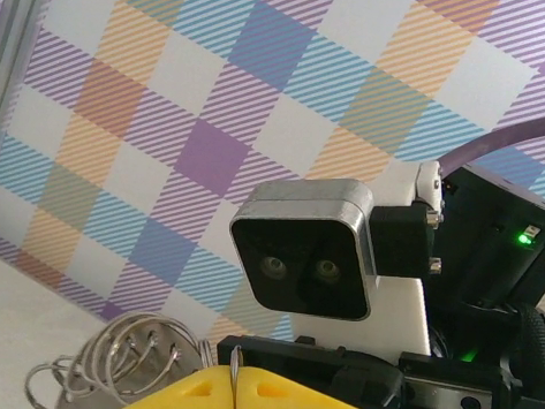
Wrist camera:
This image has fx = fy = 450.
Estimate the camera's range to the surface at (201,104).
Around 645 mm.
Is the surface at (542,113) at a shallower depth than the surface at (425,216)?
no
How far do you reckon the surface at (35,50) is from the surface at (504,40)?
Approximately 638 mm.
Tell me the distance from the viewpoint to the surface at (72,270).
Approximately 737 mm.
